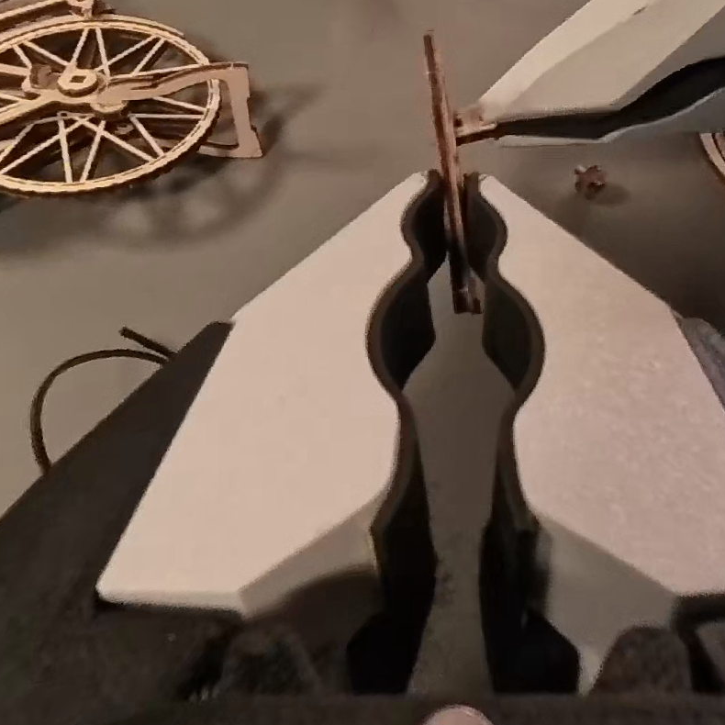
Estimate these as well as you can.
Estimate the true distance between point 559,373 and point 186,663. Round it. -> 5 cm
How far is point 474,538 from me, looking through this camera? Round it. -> 16 cm
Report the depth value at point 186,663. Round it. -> 7 cm
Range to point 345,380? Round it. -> 9 cm
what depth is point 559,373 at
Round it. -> 9 cm
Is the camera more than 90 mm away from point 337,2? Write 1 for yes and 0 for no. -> 1
